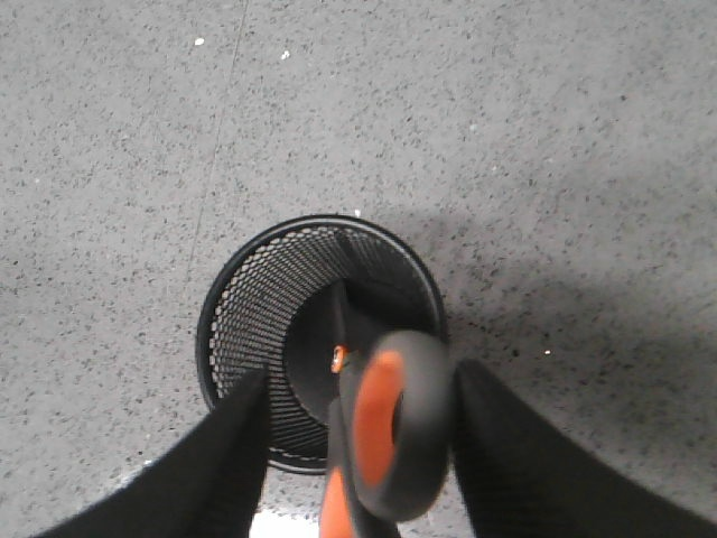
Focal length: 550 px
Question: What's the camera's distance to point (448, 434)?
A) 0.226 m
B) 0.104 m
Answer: B

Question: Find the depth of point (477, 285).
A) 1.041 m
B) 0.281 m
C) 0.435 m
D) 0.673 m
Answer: B

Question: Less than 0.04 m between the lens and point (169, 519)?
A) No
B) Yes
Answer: A

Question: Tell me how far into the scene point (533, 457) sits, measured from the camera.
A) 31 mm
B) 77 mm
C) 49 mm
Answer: B

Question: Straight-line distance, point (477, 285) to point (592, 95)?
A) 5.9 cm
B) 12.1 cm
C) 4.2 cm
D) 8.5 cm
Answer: B

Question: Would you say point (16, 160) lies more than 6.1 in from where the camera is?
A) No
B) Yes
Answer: B

